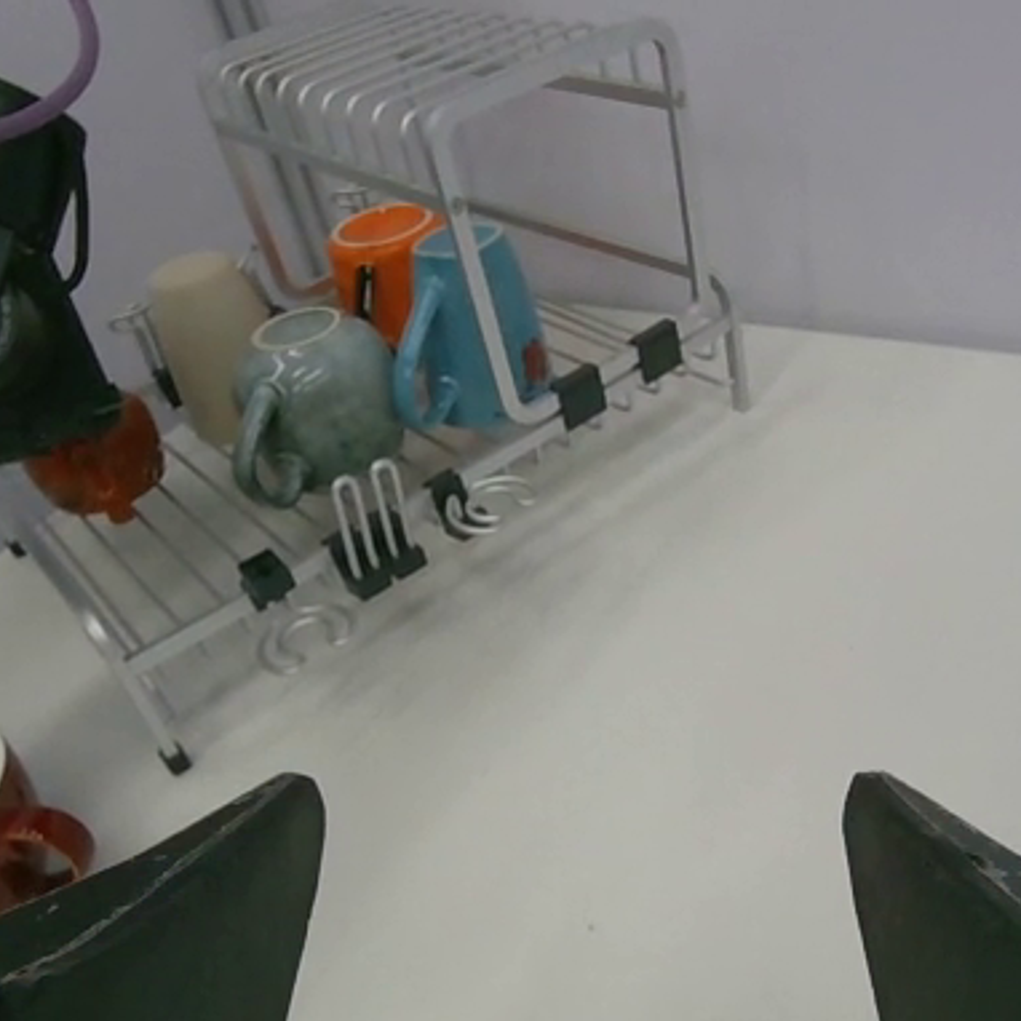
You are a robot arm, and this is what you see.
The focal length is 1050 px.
<question>If a flashlight at the orange mug near (105, 474) were aimed straight at the teal-blue mug near (314, 388), which way across the photo would its beam point, right or left?</question>
<answer>Right.</answer>
<question>If this photo were flipped top-to-bottom, on which side of centre would the beige tumbler be: left or right?</question>
<answer>Left.</answer>
<question>Would nudging the camera leftward bring the teal-blue mug near (314, 388) closer to the middle of the view?</question>
<answer>Yes.</answer>
